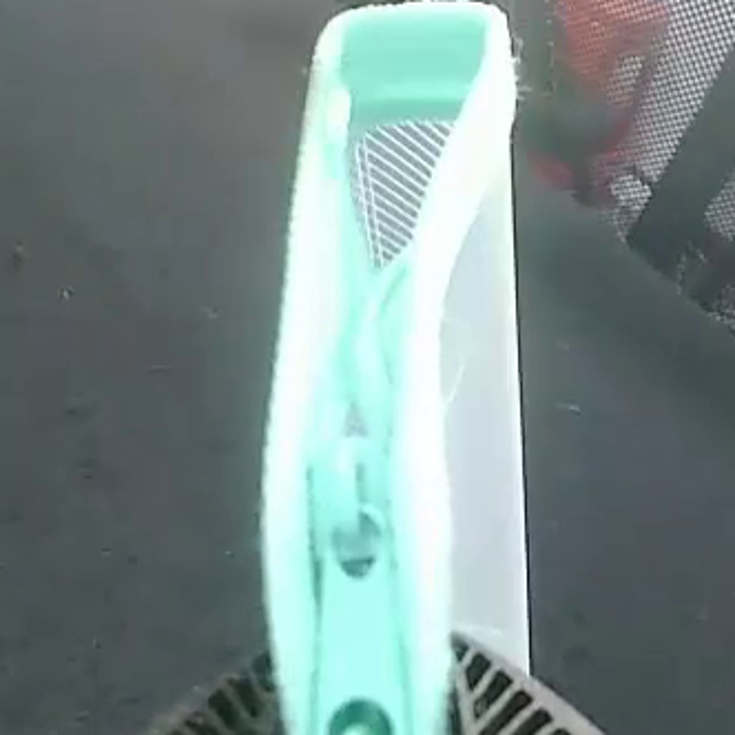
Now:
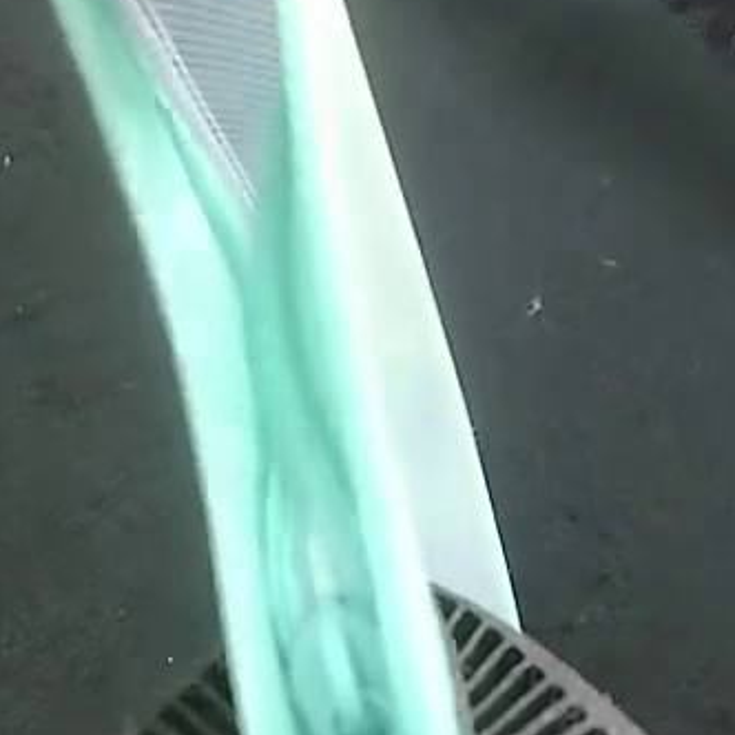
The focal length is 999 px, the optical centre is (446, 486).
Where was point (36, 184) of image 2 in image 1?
[90, 314]
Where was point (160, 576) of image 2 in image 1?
[188, 622]
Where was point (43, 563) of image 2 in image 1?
[84, 604]
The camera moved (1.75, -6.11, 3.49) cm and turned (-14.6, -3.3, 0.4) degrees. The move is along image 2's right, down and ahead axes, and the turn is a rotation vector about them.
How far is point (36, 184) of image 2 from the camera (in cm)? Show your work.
Same point in image 1: (90, 314)
Lens distortion: small
Corrected for the turn = (90, 314) rotated by (14.6, 3.3, -0.4) degrees = (126, 42)
Disparity in y = 42 - 184 = -142 px
Pixels from centre = 42 - 486 = -444 px
Depth = (focal length * move down - pixels from centre * move ahead) / disparity = (999 * (-6.11) - (-444) * 3.49) / (-142) = (-6103.89 - (-1549.56)) / (-142) = -4554.33 / (-142) = 32.1 cm
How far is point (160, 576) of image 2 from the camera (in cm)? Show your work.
Same point in image 1: (188, 622)
Lens distortion: small
Corrected for the turn = (188, 622) rotated by (14.6, 3.3, -0.4) degrees = (249, 367)
Disparity in y = 367 - 576 = -209 px
Pixels from centre = 367 - 486 = -119 px
Depth = (focal length * move down - pixels from centre * move ahead) / disparity = (999 * (-6.11) - (-119) * 3.49) / (-209) = (-6103.89 - (-415.31)) / (-209) = -5688.58 / (-209) = 27.2 cm
